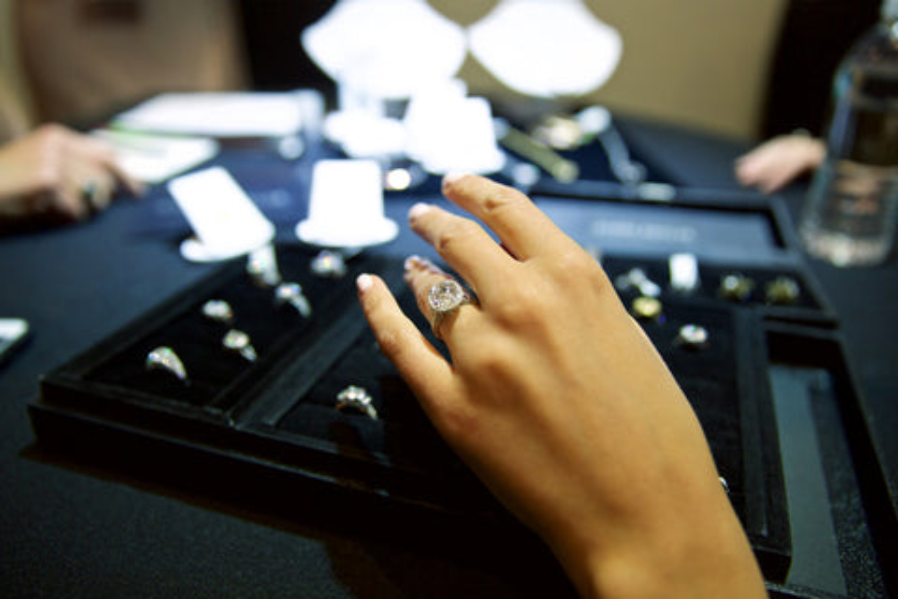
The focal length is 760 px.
Question: What is the maximum extent of the jewelry display tray seen at column 362, row 448 in centimetres? Roughly is fine.
Answer: 35

